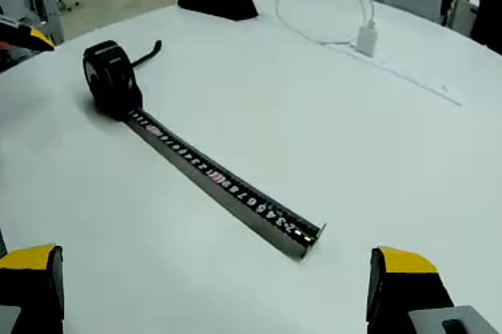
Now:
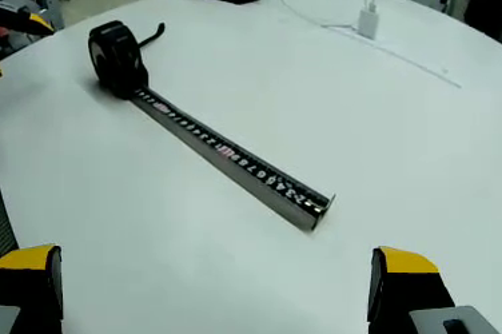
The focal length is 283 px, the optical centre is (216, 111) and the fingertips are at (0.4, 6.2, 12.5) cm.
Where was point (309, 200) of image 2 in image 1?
[299, 228]
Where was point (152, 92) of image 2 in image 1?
[146, 114]
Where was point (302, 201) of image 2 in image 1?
[292, 229]
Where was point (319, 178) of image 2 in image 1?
[311, 205]
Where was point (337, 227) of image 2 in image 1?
[327, 256]
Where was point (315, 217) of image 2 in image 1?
[305, 246]
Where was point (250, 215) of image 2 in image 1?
[241, 240]
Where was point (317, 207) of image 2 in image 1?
[306, 236]
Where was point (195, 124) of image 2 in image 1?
[187, 149]
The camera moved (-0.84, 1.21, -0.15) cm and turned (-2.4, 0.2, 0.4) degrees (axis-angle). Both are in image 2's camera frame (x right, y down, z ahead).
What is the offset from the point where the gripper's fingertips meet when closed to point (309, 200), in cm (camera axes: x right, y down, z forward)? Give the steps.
Same point in image 1: (299, 228)
Lens distortion: too large to triangulate
Depth ≈ 20.0 cm
Right of the camera ≈ 7.1 cm
Down from the camera ≈ 6.7 cm
Offset = (right, down, depth) - fingertips = (7.1, 6.7, 20.0) - (0.4, 6.2, 12.5) = (6.7, 0.5, 7.5) cm
Would the fingertips close on that exact spot? no
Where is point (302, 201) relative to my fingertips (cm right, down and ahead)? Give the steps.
Same point in image 1: (292, 229)
Lens distortion: too large to triangulate
Depth ≈ 20.0 cm
Right of the camera ≈ 6.5 cm
Down from the camera ≈ 6.8 cm
Offset = (right, down, depth) - fingertips = (6.5, 6.8, 20.0) - (0.4, 6.2, 12.5) = (6.1, 0.6, 7.5) cm
Would the fingertips close on that exact spot? no
